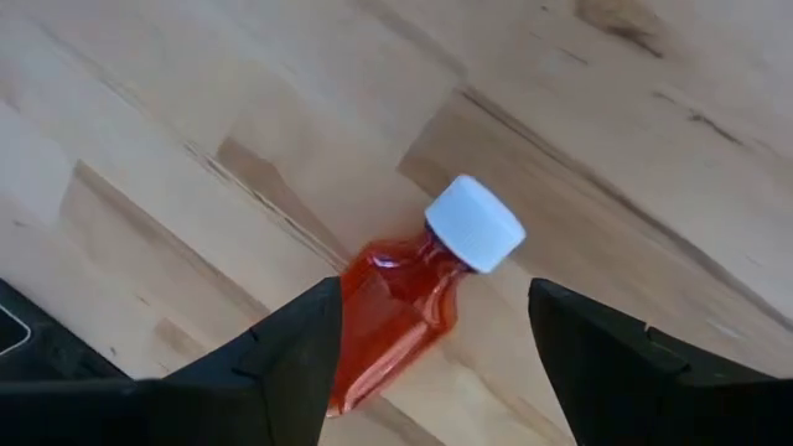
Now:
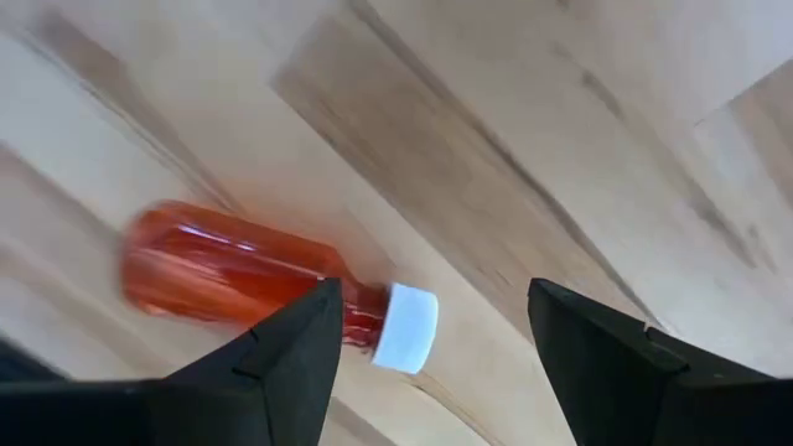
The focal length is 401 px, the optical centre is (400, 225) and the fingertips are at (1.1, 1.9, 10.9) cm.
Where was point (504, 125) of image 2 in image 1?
[615, 170]
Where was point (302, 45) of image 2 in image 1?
[422, 133]
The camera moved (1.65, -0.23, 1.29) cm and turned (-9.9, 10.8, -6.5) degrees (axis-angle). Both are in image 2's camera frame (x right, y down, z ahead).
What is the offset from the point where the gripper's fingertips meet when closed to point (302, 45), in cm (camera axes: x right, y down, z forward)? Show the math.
Match in image 1: (422, 133)
Lens distortion: small
Corrected for the turn = (422, 133) rotated by (9.9, -10.8, 6.5) degrees = (360, 54)
Parallax in x = 360 − 302 = 58 px
Pixels from centre = 360 − 400 = -40 px
Depth = (focal length × move right − pixels from centre × move ahead) ÷ parallax = (401 × 1.65 − (-40) × 1.29) ÷ 58 = (661.65 − (-51.6)) ÷ 58 = 713.25 ÷ 58 = 12.3 cm
Right of the camera = (x − centre x) × depth ÷ focal length = (302 − 400) × 12.3 ÷ 401 = -3.0 cm
Down from the camera = (y − centre y) × depth ÷ focal length = (45 − 225) × 12.3 ÷ 401 = -5.5 cm
From the fingertips = (right, down, depth) − fingertips = (-3.0, -5.5, 12.3) − (1.1, 1.9, 10.9) = (-4.1, -7.4, 1.4) cm
Is that point where the fingertips would close? no
